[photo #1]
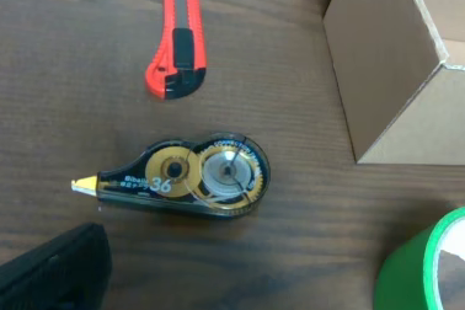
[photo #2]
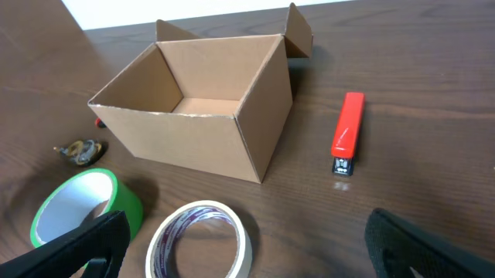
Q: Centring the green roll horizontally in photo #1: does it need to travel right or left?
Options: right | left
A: left
